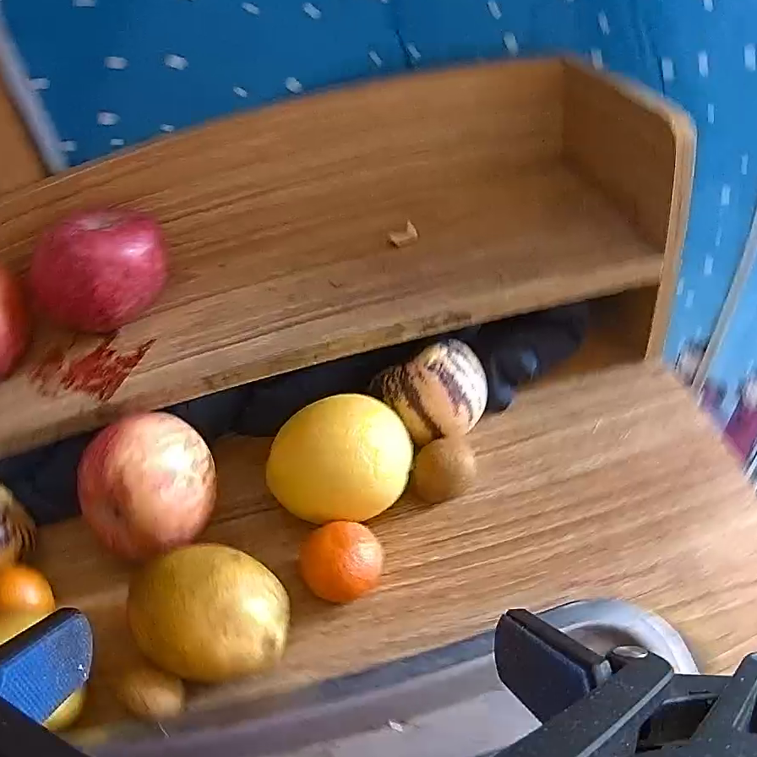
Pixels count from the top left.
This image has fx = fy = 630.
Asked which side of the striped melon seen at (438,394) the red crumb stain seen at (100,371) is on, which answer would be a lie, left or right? Right.
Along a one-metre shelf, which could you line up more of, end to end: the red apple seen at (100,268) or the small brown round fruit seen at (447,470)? The small brown round fruit.
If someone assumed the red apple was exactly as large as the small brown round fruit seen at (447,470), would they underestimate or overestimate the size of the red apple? Underestimate.
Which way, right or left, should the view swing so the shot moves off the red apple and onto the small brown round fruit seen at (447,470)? Right.
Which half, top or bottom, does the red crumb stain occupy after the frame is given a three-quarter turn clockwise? Bottom.
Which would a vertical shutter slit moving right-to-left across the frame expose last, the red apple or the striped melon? The red apple.
